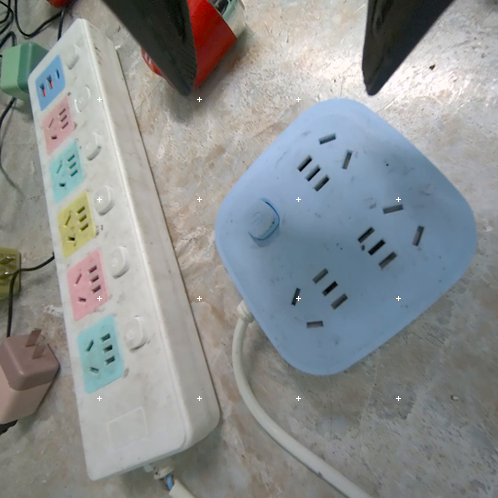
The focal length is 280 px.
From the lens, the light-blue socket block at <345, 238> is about 11.7 centimeters away.
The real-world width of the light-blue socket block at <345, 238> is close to 9.7 centimeters.
